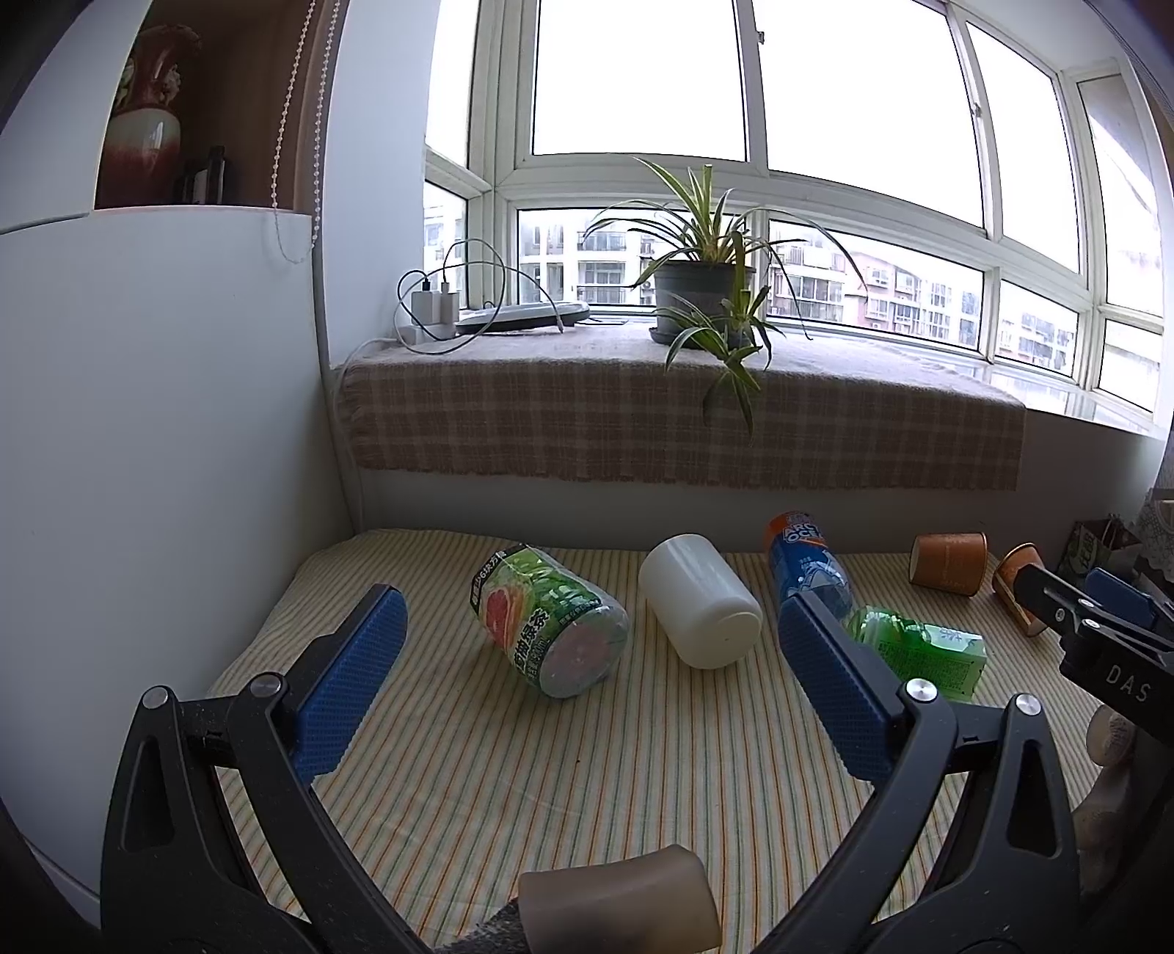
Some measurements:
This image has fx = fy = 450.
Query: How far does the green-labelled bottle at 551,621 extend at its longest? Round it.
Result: 12 cm
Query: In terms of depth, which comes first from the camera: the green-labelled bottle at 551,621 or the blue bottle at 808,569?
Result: the green-labelled bottle
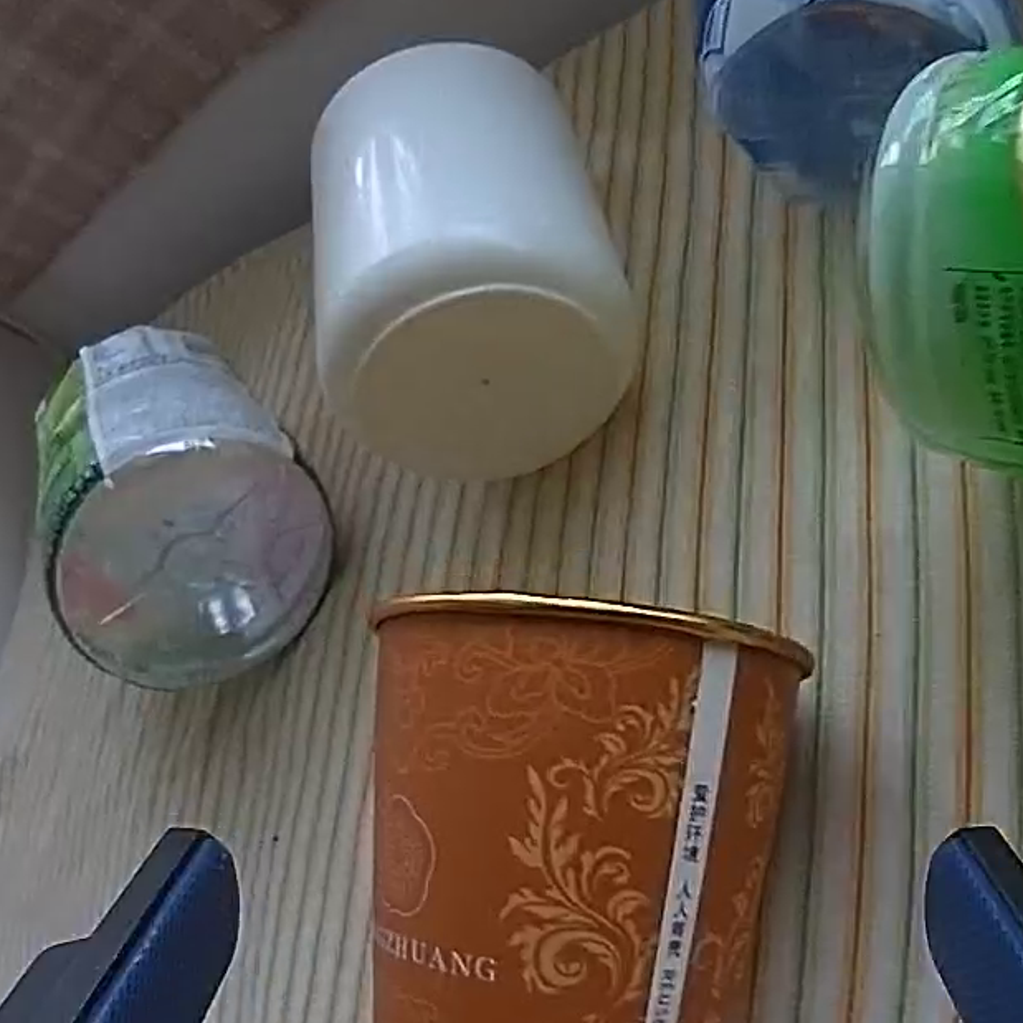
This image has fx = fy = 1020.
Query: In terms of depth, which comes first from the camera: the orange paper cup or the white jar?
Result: the orange paper cup
